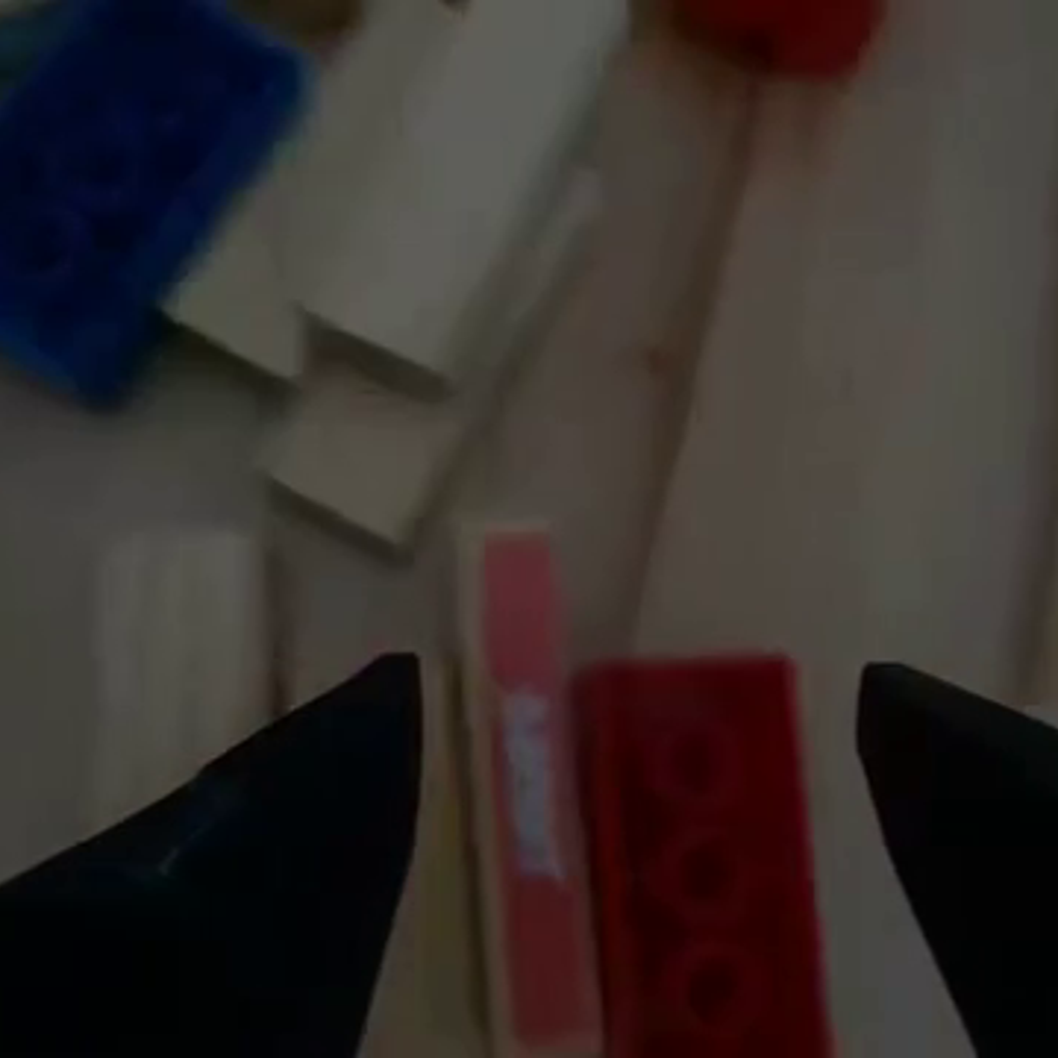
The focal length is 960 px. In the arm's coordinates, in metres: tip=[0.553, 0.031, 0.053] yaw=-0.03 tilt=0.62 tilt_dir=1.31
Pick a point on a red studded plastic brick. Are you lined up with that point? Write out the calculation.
Red studded plastic brick: pixel (700, 839)
Spot straight below the gripper: (570, 719)
Gap right in the image ≈ 0.014 m
Gap up in the image ≈ -0.018 m
Image right, in the arm's axes = (cos(yaw), sin(yaw)) = (cos(-0.03), sin(-0.03)) = (1.000, -0.030)
Image up, in the arm's axes = (-sin(yaw), cos(yaw)) = (0.030, 1.000)
Move = gap right × image right + gap up × image up = 0.014 × (1.000, -0.030) + (-0.018) × (0.030, 1.000) = (0.013, -0.018) m
Goal = tip + move = (0.553, 0.031) + (0.013, -0.018) = (0.566, 0.013) m
Length of the move = √(0.013² + (-0.018)²) = 0.022 m
Lined up (within 0.02 m)? 0.022 ≥ 0.02, so no
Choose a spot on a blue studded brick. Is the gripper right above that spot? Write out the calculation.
Blue studded brick: pixel (95, 180)
Spot straight below the gripper: (570, 719)
Gap right in the image ≈ -0.076 m
Gap up in the image ≈ 0.077 m
Image right, in the arm's axes = (cos(yaw), sin(yaw)) = (cos(-0.03), sin(-0.03)) = (1.000, -0.030)
Image up, in the arm's axes = (-sin(yaw), cos(yaw)) = (0.030, 1.000)
Move = gap right × image right + gap up × image up = -0.076 × (1.000, -0.030) + 0.077 × (0.030, 1.000) = (-0.074, 0.079) m
Goal = tip + move = (0.553, 0.031) + (-0.074, 0.079) = (0.479, 0.110) m
Length of the move = √((-0.074)² + 0.079²) = 0.108 m
Lined up (within 0.02 m)? 0.108 ≥ 0.02, so no
